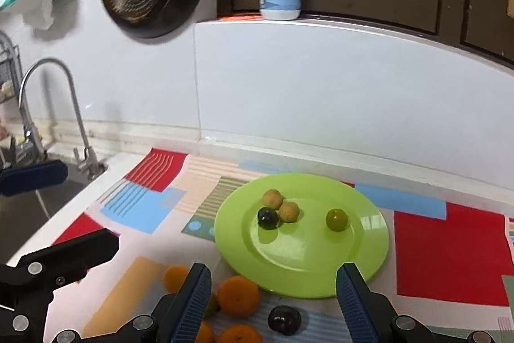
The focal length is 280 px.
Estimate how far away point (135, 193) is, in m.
0.411
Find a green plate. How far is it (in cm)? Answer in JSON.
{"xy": [364, 249], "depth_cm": 31.8}
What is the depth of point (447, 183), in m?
0.382
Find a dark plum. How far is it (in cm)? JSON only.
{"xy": [285, 319], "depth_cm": 23.4}
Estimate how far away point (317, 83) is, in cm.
37.1
